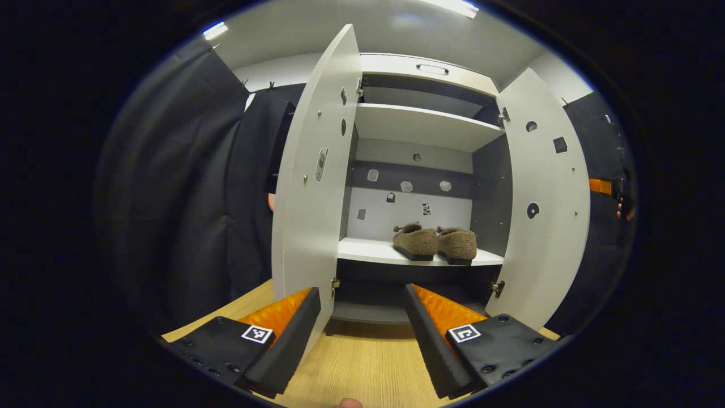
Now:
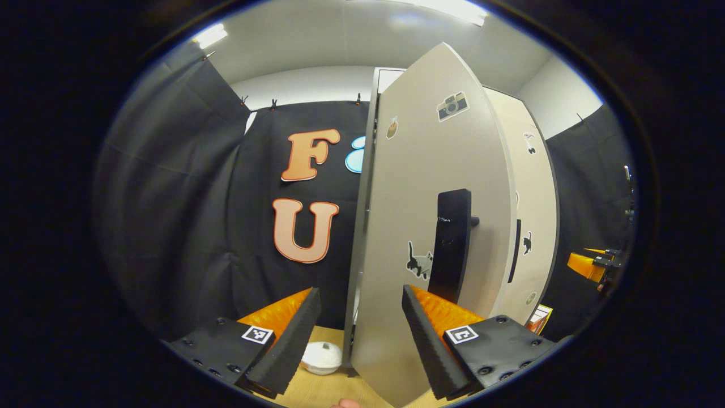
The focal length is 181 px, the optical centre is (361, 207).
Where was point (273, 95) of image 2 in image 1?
[271, 78]
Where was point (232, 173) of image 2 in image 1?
[232, 146]
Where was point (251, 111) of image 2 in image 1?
[251, 92]
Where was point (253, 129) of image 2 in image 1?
[252, 107]
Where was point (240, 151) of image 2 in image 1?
[240, 126]
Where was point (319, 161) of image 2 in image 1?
hidden
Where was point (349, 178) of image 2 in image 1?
hidden
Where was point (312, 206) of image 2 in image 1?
hidden
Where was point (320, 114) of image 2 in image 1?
hidden
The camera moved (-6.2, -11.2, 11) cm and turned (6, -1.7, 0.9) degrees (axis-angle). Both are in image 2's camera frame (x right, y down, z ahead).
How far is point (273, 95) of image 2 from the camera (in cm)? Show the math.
Same point in image 1: (271, 78)
Lens distortion: too large to triangulate
Estimated depth ≈ 101.0 cm
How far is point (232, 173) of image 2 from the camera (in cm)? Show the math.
Same point in image 1: (232, 146)
Lens distortion: too large to triangulate
Estimated depth ≈ 78.2 cm
